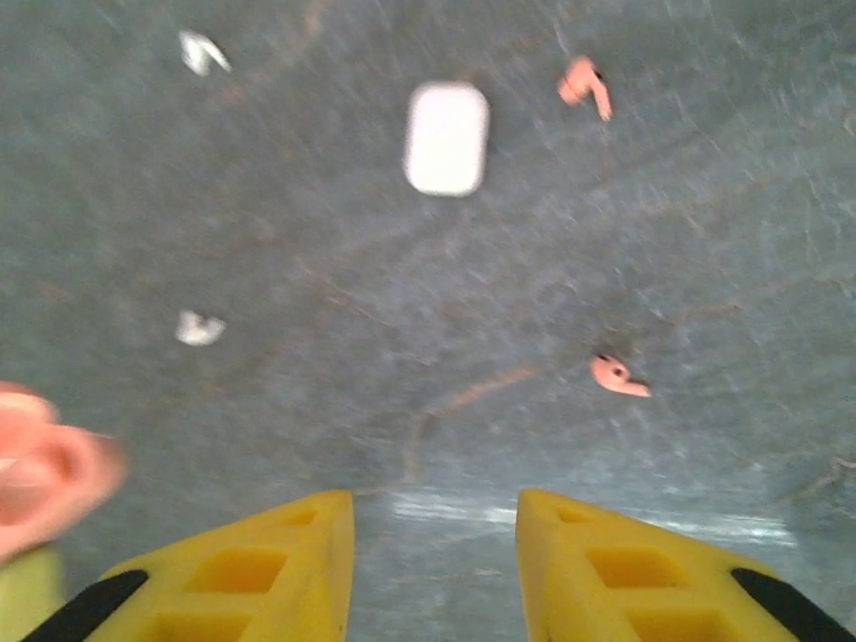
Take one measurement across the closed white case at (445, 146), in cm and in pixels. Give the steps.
True size ≈ 6.2 cm
Endpoints: (441, 196), (452, 81)
Size in the image = √((452 - 441)² + (196 - 81)²) = 116 px
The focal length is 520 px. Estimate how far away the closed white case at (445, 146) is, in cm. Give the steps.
Distance = focal length · true size / size in the image = 520 · 6.2 / 116 = 27.8 cm
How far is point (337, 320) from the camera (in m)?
0.342
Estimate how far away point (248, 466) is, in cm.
37.8
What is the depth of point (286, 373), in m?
0.359
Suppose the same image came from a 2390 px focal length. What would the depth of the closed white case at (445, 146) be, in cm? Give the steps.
Distance = focal length · true size / size in the image = 2390 · 6.2 / 116 = 127.7 cm
